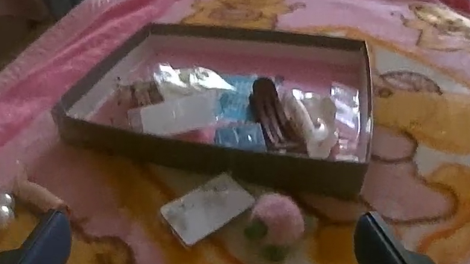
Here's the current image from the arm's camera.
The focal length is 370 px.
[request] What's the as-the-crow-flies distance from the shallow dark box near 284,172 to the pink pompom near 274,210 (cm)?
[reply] approximately 5.4cm
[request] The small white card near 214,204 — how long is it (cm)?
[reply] approximately 6.2cm
